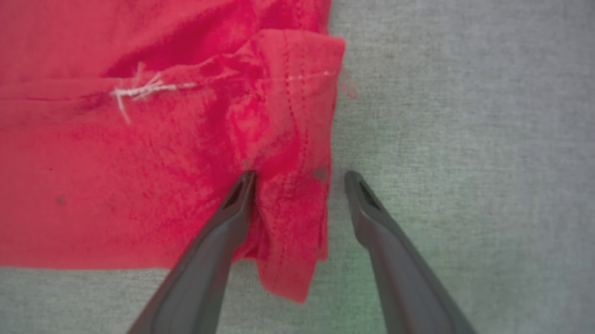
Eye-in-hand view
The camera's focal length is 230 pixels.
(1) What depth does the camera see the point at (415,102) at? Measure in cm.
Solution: 11.1 cm
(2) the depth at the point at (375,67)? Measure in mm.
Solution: 112 mm
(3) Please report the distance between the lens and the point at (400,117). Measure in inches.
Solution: 4.4 in
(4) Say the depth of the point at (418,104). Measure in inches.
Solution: 4.4 in
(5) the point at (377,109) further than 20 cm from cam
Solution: No
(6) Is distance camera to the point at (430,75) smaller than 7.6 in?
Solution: Yes
